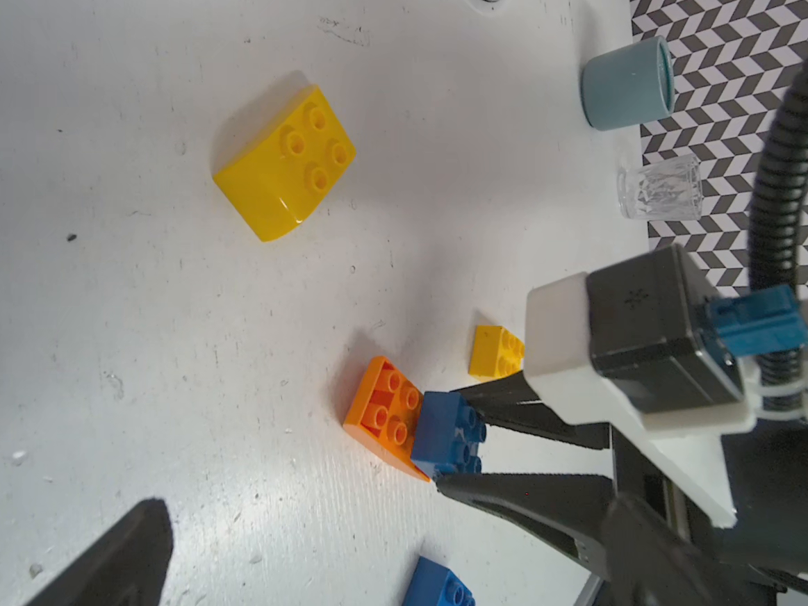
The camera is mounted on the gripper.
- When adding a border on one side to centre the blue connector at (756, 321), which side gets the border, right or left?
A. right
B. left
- A
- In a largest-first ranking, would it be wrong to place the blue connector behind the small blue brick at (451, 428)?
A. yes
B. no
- B
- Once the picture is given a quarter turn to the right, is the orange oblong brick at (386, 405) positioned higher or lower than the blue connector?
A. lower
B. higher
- B
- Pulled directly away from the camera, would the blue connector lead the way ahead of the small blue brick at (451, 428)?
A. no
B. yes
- A
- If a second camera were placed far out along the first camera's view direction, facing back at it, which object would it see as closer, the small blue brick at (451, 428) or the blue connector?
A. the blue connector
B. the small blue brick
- B
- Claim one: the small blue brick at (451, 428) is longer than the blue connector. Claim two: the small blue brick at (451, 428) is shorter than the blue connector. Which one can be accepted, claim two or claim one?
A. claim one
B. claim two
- A
